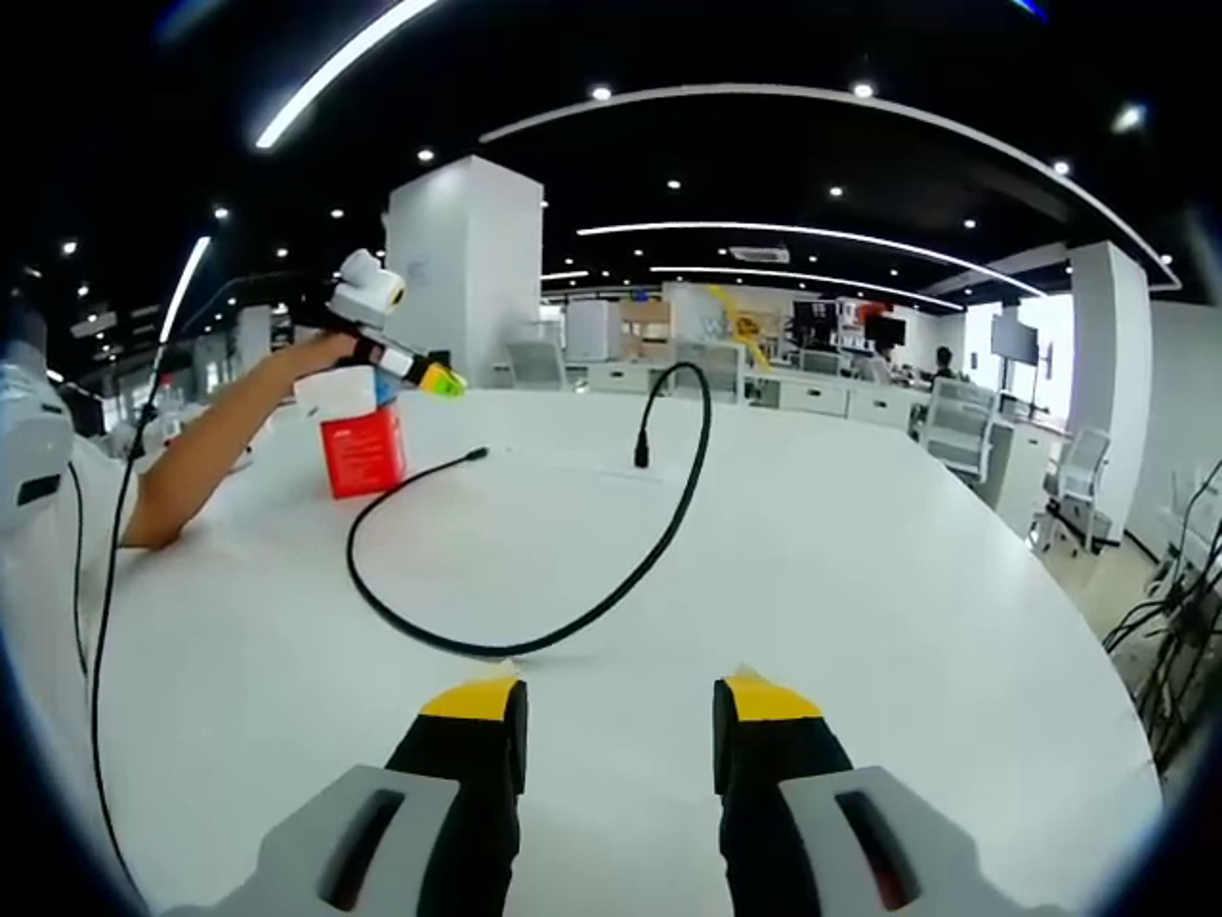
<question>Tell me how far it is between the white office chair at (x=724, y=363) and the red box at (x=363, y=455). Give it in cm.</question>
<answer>205.2 cm</answer>
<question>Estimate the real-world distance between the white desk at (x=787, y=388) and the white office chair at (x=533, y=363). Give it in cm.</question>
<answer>160.4 cm</answer>
